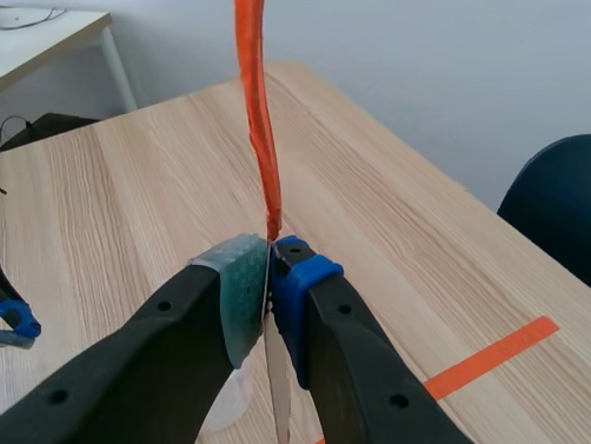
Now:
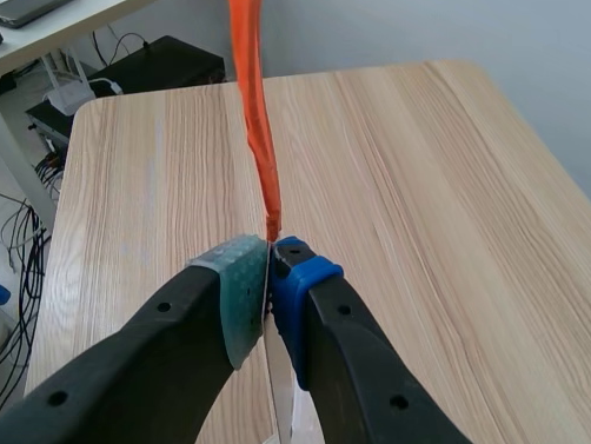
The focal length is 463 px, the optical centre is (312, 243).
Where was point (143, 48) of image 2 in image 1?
[26, 128]
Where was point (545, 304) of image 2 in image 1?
[371, 212]
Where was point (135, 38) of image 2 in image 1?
[17, 120]
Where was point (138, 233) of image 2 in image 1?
[37, 247]
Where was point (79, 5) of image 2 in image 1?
out of view
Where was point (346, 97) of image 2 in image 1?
[200, 111]
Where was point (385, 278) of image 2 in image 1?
[247, 226]
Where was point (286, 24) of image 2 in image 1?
[154, 78]
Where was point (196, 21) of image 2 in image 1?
[71, 94]
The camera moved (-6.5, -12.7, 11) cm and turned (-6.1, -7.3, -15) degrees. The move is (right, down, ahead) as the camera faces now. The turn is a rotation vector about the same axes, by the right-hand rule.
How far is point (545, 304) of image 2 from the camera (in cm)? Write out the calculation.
Same point in image 1: (371, 212)
Lens distortion: small
Without the rotation = (371, 212) rotated by (6.1, 7.3, 15) degrees = (446, 186)
Disparity in y = 186 - 304 = -118 px
Pixels from centre = 186 - 243 = -57 px
Depth = (focal length * move down - pixels from centre * move ahead) / disparity = (463 * (-12.7) - (-57) * 11) / (-118) = (-5880.1 - (-627)) / (-118) = -5253.1 / (-118) = 44.5 cm
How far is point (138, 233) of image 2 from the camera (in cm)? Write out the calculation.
Same point in image 1: (37, 247)
Lens distortion: small
Without the rotation = (37, 247) rotated by (6.1, 7.3, 15) degrees = (122, 139)
Disparity in y = 139 - 233 = -94 px
Pixels from centre = 139 - 243 = -104 px
Depth = (focal length * move down - pixels from centre * move ahead) / disparity = (463 * (-12.7) - (-104) * 11) / (-94) = (-5880.1 - (-1144)) / (-94) = -4736.1 / (-94) = 50.4 cm
